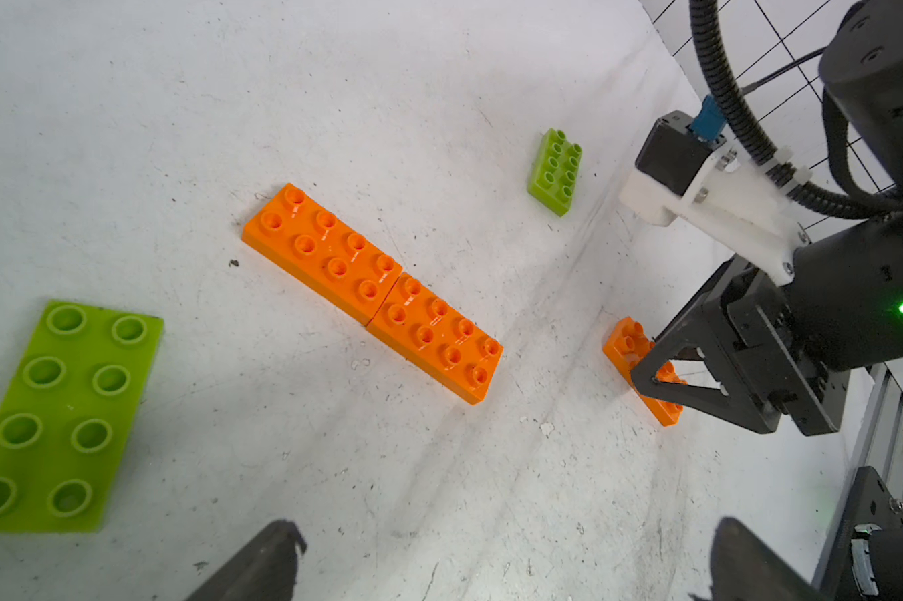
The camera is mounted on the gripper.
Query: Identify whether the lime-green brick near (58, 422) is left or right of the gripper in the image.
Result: left
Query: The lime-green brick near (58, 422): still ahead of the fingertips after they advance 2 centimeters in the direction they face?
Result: yes
